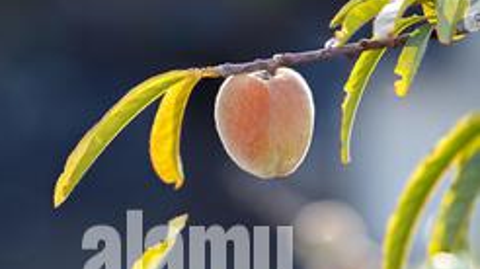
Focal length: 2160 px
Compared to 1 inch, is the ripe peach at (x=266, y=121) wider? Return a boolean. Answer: true
